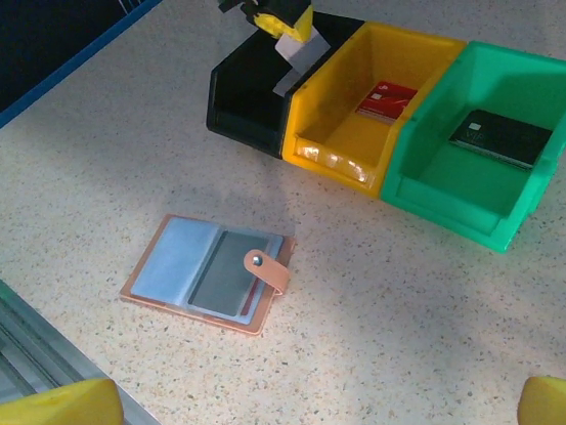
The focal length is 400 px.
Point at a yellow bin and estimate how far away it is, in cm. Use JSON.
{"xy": [332, 154], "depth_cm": 39.7}
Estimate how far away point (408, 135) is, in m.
0.35
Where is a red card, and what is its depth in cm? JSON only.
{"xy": [388, 100], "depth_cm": 47.2}
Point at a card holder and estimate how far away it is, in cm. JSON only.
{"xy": [210, 270], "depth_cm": 39.5}
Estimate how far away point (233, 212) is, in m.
0.44
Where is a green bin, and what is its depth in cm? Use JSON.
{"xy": [444, 196], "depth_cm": 34.4}
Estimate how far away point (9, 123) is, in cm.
63.4
